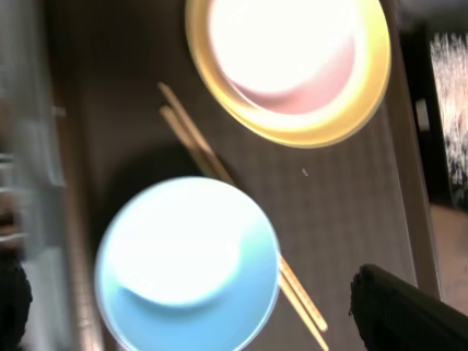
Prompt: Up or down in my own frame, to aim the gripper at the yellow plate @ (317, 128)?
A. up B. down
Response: B

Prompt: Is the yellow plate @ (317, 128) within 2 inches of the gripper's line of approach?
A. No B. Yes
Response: A

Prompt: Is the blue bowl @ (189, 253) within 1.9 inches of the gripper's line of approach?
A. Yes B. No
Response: B

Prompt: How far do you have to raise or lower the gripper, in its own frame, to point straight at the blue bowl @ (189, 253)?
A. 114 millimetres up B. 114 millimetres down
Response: B

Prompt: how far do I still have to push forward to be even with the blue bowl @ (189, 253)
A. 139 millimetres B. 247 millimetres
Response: A

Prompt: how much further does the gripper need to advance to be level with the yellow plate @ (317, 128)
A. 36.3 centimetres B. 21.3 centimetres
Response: B

